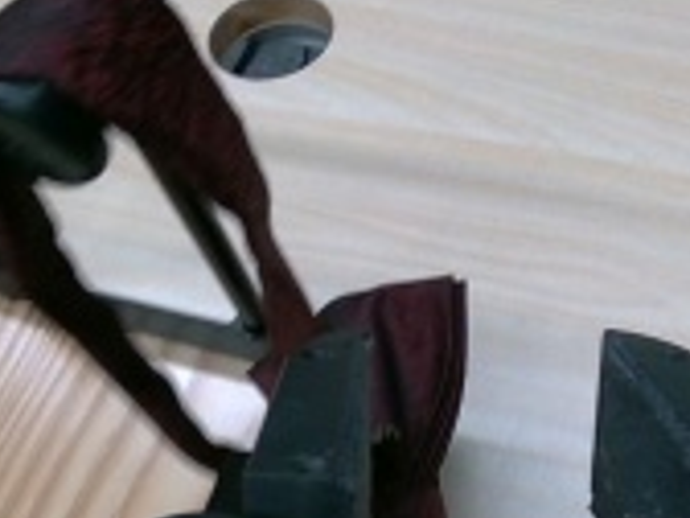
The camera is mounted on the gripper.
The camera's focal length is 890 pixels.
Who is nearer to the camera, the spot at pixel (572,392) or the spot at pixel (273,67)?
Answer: spot at pixel (572,392)
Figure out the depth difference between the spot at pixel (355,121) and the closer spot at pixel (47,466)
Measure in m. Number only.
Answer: 0.069
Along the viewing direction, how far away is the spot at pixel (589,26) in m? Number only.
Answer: 0.339
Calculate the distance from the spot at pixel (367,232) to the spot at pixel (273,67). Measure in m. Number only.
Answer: 0.097
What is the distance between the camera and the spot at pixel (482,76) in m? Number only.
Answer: 0.334
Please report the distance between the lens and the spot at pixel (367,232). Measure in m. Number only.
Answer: 0.302
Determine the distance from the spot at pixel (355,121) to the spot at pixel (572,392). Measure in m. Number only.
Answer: 0.130
